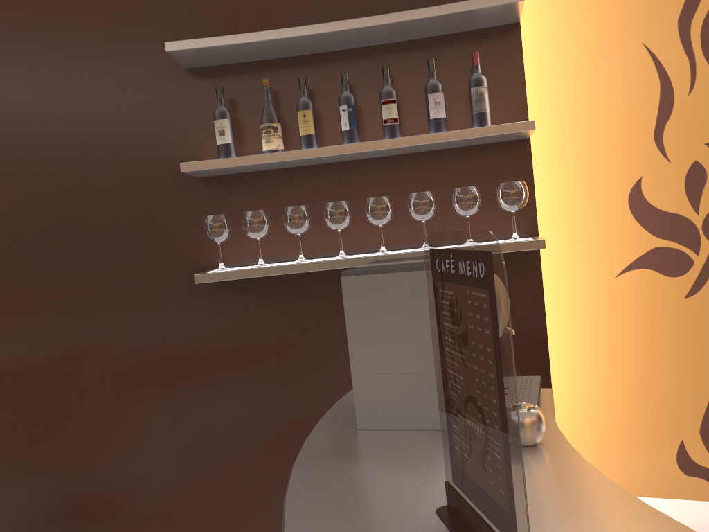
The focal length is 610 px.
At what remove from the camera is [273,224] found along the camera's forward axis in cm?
256

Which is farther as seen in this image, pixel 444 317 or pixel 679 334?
pixel 679 334

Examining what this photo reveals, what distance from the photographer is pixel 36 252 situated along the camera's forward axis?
2.51 m

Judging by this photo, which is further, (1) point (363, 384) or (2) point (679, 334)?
(2) point (679, 334)

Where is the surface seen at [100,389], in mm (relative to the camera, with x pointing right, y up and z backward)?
(-1065, -517, -2570)

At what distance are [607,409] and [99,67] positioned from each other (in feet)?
9.42

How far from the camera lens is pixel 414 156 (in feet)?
8.18

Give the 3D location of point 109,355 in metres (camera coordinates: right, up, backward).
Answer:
(-1.02, -0.37, -2.57)

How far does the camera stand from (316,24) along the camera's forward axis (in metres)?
2.25

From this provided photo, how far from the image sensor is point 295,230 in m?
2.39

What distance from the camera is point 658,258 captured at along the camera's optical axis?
118 inches

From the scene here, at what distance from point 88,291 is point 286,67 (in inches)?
48.5

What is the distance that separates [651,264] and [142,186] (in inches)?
94.2

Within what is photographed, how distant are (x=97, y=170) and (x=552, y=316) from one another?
2.29 m

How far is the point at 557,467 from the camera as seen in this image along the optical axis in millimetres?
1015

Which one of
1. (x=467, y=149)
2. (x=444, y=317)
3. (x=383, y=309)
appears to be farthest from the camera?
(x=467, y=149)

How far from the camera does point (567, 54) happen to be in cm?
304

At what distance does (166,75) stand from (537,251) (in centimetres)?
166

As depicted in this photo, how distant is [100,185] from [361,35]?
3.99ft

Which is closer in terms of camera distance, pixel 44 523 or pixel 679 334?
pixel 44 523

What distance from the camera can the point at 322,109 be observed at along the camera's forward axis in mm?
2517

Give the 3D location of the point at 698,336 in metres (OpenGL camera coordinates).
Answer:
(1.66, -0.34, -2.95)

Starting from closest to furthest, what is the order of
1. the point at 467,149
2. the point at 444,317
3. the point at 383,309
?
the point at 444,317, the point at 383,309, the point at 467,149
